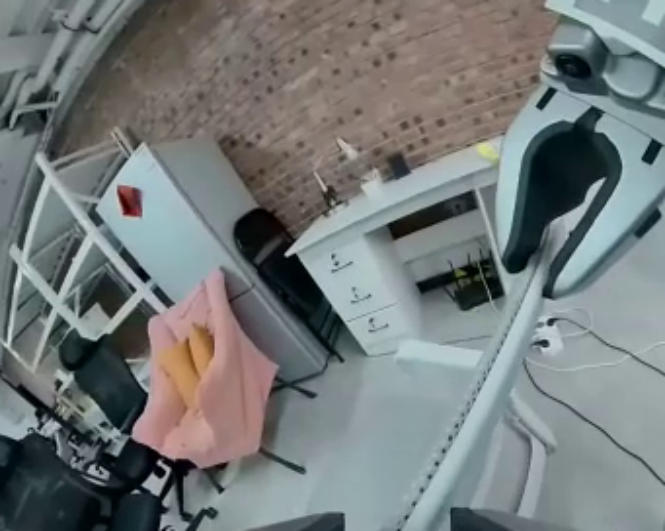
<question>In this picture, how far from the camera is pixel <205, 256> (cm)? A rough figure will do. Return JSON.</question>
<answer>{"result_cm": 144}</answer>
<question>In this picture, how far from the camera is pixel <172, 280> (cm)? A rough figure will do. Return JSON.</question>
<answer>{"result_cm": 154}</answer>
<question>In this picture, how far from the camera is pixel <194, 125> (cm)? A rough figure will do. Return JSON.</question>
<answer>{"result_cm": 179}</answer>
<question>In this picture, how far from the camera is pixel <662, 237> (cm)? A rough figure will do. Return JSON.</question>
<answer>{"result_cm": 101}</answer>
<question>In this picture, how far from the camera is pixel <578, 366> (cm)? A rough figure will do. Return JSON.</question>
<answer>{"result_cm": 80}</answer>
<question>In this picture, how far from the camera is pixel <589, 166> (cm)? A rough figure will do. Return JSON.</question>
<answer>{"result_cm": 14}</answer>
